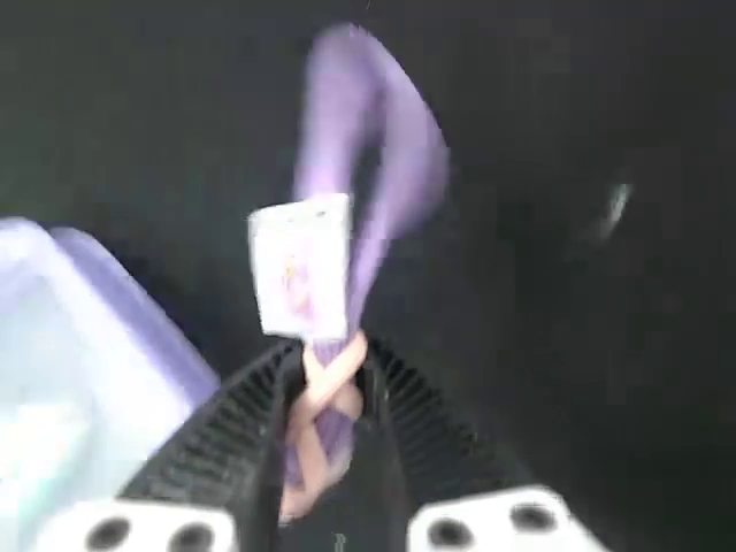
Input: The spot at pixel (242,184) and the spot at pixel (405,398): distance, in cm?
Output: approx. 14.4cm
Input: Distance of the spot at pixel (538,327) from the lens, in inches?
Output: approx. 8.4in
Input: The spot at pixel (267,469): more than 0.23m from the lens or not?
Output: no
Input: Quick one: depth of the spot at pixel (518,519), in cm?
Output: approx. 8.0cm
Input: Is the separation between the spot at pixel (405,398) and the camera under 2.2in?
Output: no
